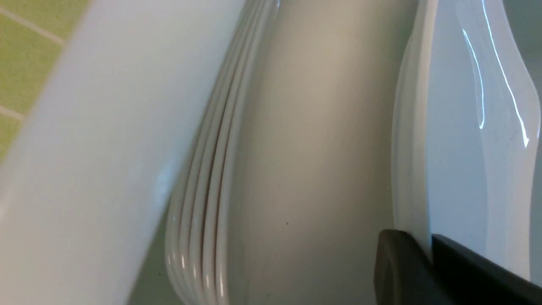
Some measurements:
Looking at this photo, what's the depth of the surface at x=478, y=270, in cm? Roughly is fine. I'd estimate 9 cm.
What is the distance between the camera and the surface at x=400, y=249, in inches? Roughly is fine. Around 4 in.
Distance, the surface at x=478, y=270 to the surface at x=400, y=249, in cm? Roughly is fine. That's roughly 2 cm.
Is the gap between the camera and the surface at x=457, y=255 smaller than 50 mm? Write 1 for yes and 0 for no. 0
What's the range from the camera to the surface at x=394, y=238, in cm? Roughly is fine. That's 11 cm.
